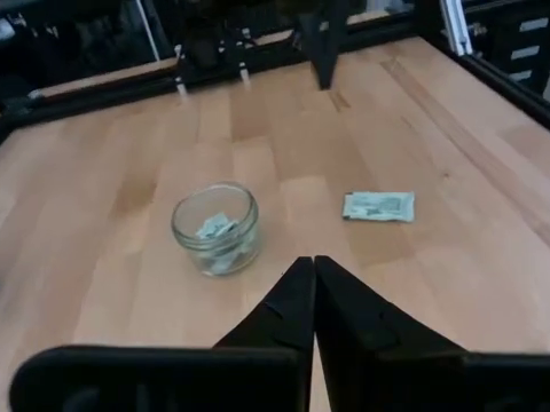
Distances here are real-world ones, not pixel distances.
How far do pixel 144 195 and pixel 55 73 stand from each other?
1750 mm

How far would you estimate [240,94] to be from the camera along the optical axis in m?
0.58

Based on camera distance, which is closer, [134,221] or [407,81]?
[134,221]

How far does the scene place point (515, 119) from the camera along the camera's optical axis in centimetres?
40.7

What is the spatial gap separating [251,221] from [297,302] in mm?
218

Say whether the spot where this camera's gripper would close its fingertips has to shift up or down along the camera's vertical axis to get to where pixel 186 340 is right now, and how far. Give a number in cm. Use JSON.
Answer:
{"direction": "down", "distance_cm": 8.0}

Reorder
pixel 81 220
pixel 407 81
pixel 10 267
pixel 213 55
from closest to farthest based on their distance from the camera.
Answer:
1. pixel 10 267
2. pixel 81 220
3. pixel 407 81
4. pixel 213 55

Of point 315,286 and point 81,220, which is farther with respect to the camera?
point 81,220

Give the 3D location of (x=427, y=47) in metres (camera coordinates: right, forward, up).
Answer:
(0.242, 0.590, 0.251)

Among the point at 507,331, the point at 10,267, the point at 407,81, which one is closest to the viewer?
the point at 507,331

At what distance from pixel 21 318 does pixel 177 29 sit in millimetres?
473

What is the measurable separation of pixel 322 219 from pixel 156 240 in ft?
0.53

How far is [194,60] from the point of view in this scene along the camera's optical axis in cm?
61.0

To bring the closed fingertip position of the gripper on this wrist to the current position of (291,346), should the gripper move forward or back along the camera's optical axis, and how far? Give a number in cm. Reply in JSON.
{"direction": "back", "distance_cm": 5.2}

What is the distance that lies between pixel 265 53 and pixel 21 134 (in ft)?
1.43

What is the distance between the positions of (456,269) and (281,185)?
185mm

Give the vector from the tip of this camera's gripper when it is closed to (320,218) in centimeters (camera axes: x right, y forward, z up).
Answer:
(3.4, 23.6, 0.9)

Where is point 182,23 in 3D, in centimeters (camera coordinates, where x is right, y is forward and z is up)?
(-14.4, 57.7, 28.6)

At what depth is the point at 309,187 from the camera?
0.38 m

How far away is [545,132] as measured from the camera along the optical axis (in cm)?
38.4

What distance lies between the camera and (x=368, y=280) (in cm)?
28.5

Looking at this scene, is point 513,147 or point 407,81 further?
point 407,81

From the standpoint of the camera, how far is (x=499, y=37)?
2.069 feet

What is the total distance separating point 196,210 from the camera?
1.045ft

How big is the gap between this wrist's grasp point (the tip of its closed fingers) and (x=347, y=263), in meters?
0.20

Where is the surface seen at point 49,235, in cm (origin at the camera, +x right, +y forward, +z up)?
(-24.5, 39.6, -3.2)

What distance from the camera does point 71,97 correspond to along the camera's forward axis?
0.65 metres
